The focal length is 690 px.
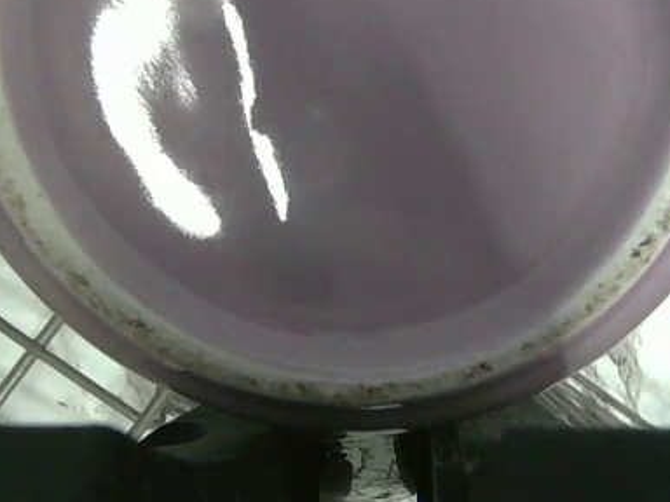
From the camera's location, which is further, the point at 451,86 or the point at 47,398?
the point at 47,398

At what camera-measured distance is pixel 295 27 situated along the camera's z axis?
86 millimetres

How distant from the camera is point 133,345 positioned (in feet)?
0.280

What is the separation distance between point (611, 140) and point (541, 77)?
12mm

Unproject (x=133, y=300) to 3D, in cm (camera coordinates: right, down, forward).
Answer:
(-2.3, 0.6, 8.4)

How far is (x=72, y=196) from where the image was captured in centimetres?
8.6

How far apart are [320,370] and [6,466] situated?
0.049m

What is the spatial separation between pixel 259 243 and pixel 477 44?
0.121ft

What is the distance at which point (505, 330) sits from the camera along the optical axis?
0.081m

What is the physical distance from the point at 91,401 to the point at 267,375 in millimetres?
229

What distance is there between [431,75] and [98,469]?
0.206 feet

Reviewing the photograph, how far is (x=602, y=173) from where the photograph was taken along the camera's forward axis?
0.082 metres

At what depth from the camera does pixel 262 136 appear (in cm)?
8.8

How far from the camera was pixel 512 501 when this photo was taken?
3.2cm

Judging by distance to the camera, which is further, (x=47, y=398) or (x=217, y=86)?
(x=47, y=398)

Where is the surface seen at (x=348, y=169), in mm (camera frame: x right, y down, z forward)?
(2, -10, 87)

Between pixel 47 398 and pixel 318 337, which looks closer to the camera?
pixel 318 337

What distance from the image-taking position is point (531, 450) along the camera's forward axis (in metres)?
0.032

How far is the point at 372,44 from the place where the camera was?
0.279ft

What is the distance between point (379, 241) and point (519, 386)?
0.025 meters

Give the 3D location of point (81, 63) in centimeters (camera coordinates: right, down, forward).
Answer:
(-3.0, -2.3, 8.6)
